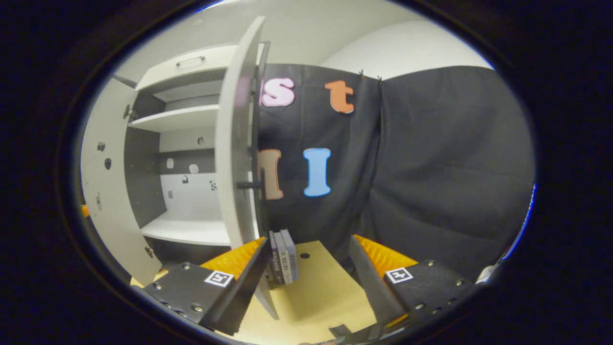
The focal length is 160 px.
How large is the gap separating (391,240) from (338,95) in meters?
1.007

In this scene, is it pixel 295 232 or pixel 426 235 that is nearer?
pixel 426 235

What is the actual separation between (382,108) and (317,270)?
1.116 metres

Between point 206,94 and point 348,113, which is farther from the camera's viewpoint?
point 348,113

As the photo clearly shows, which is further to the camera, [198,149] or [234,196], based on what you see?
[198,149]

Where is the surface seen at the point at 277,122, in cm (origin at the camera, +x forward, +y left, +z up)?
(75.0, 16.0, 31.8)

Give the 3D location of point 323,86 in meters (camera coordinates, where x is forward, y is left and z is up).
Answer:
(0.790, -0.095, 0.620)

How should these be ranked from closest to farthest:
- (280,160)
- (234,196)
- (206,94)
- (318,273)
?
(234,196), (206,94), (318,273), (280,160)

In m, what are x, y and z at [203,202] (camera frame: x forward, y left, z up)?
(0.541, 0.448, -0.130)

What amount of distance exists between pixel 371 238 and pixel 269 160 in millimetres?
865

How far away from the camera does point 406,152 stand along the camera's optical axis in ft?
2.209

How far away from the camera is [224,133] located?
11.6 cm

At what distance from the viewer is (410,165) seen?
2.142ft

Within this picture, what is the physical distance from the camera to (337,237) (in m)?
0.925

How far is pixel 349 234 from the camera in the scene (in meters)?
0.955

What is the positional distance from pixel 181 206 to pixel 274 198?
47.7cm

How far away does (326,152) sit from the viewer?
818mm

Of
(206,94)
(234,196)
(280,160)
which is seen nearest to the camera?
(234,196)

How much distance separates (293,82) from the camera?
2.485ft

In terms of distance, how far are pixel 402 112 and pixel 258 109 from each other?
79.3 cm

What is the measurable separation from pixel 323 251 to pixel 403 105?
104.9 cm

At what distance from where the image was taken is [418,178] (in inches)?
23.76

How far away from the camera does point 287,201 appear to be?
801 mm
